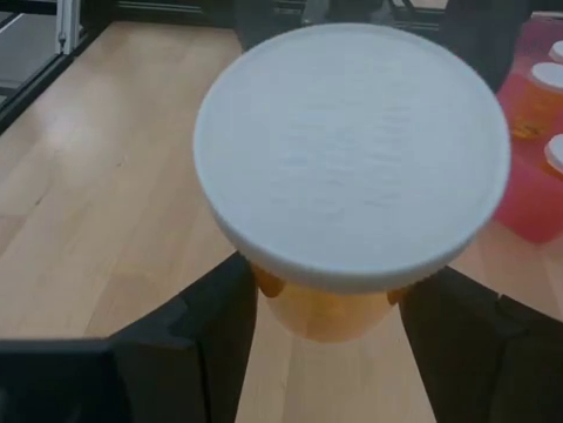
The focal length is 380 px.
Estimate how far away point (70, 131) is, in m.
0.396
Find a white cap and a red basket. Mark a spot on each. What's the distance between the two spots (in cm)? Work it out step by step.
White cap: at (352, 141), depth ≈ 5.5 cm
Red basket: at (542, 207), depth ≈ 28.6 cm
Gap in the image plane ≈ 18.5 cm
Depth gap = 28.6 - 5.5 = 23.1 cm
Total distance = √(gap in the image plane² + depth gap²) = √(18.5² + 23.1²) = 29.6 cm
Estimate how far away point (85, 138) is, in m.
0.389
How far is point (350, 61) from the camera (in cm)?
6.3
